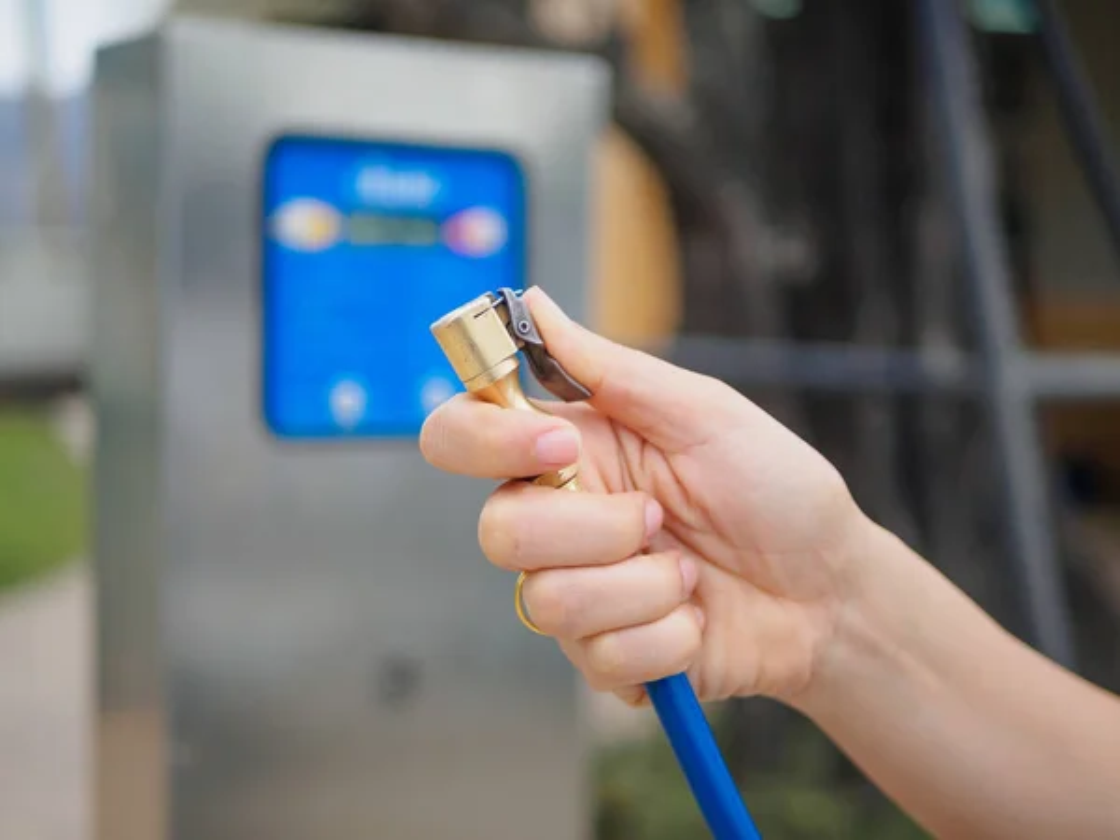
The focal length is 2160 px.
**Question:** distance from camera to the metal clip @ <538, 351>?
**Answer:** 495 mm

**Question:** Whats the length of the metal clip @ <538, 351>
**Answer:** 31 mm

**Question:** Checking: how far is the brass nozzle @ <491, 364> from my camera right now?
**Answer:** 474 mm

